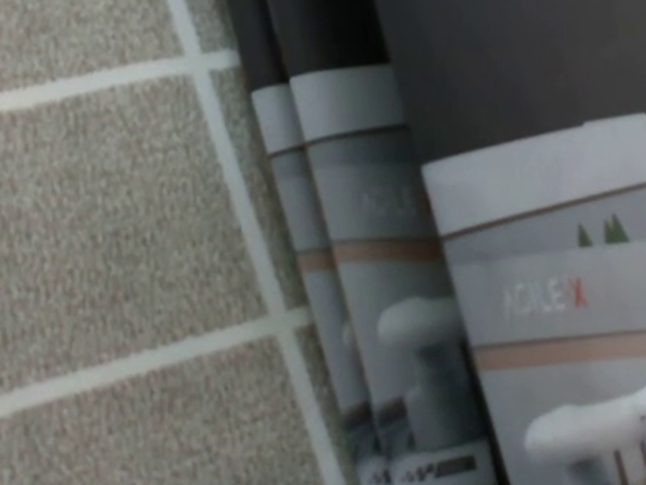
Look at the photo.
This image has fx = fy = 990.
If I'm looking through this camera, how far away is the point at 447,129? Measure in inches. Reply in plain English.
Approximately 4.3 inches.
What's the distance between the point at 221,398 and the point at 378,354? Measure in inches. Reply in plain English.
Straight line: 0.7 inches.
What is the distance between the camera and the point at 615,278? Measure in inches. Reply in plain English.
Approximately 4.3 inches.
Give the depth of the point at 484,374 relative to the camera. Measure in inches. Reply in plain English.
Depth: 4.1 inches.
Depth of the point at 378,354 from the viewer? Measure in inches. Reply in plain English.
The point at 378,354 sits about 4.1 inches away.
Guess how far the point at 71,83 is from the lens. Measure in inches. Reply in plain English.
About 4.1 inches from the camera.
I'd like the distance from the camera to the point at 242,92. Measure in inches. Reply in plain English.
It's 4.4 inches away.
